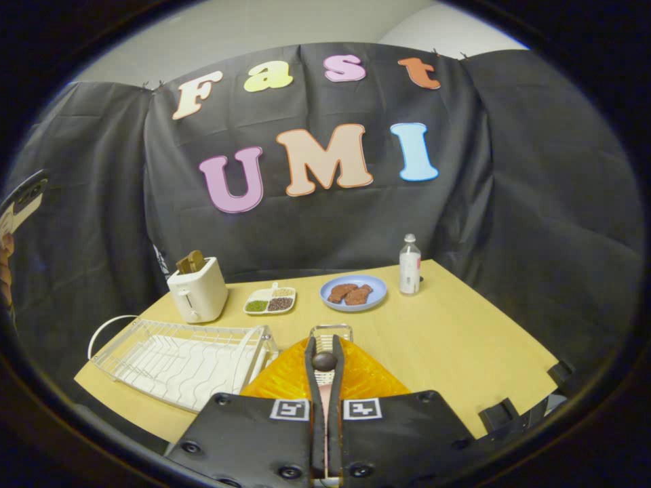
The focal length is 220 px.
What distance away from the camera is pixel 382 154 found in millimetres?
810

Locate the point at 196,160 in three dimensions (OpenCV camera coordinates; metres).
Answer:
(-0.575, -0.433, 0.808)

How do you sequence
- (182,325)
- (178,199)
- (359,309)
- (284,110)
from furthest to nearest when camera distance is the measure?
1. (178,199)
2. (284,110)
3. (359,309)
4. (182,325)

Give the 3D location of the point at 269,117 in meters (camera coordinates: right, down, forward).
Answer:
(-0.231, -0.607, 0.763)

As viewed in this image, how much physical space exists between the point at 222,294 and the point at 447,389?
0.711 meters

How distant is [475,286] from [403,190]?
2.268 ft

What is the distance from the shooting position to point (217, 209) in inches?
34.47

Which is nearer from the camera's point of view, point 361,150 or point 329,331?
point 329,331

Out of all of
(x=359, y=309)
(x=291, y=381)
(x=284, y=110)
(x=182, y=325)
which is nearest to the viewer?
(x=291, y=381)

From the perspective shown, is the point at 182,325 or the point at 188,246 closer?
the point at 182,325

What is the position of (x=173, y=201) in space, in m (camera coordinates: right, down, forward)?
(-0.715, -0.239, 0.858)

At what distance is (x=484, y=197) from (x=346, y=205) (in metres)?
0.645

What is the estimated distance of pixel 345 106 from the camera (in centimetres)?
74.9

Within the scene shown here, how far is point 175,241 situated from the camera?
2.999 feet

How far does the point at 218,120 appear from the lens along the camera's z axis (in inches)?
29.70

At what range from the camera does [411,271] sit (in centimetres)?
59.3

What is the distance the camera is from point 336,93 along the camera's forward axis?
2.388 feet

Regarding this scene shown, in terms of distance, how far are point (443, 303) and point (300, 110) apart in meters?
0.956

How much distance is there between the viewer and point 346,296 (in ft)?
2.093

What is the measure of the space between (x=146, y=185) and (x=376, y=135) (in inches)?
44.16

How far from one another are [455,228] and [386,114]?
0.649 meters

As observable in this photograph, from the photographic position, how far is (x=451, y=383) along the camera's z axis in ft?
0.938

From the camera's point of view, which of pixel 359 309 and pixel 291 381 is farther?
pixel 359 309
